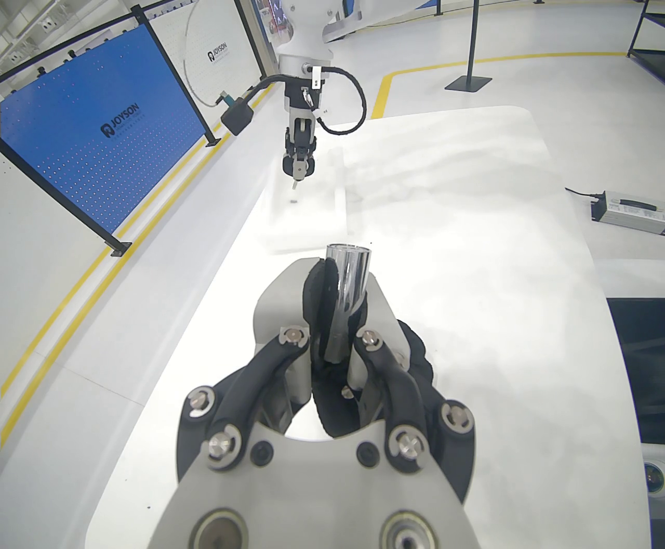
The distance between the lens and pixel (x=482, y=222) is 39.4 cm.
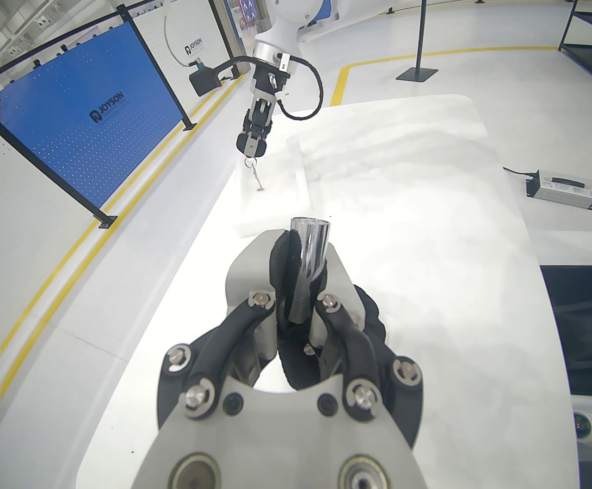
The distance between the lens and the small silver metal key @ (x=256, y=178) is 48.9 cm.
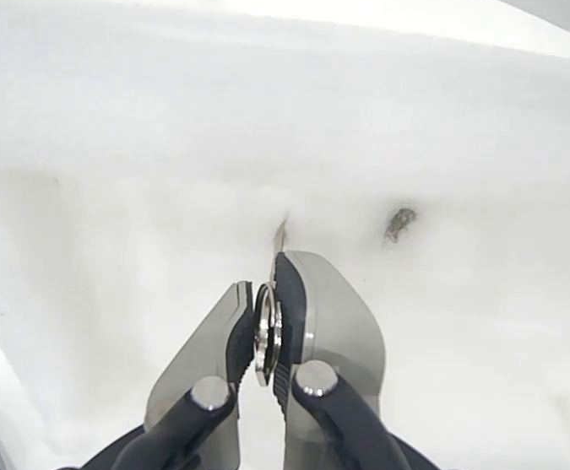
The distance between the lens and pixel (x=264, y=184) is 21.9 cm.
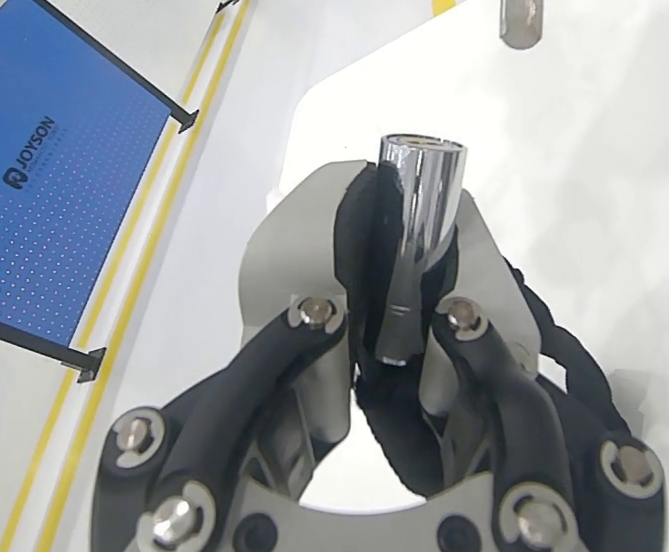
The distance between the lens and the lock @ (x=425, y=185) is 9.7 cm.
